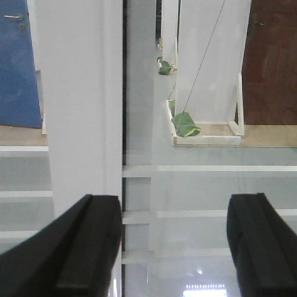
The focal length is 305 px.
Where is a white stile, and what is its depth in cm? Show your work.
Location: (80, 105)
Endpoints: (45, 108), (122, 108)
Apparent span = 122 - 45 = 77 px
Actual span ~ 8.0 cm
Distance from the camera = focal length * actual span / apparent span = 305 * 8.0 / 77 = 31.7 cm
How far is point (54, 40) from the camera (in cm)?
30.2
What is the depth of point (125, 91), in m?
0.338
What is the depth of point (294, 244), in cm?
8.5
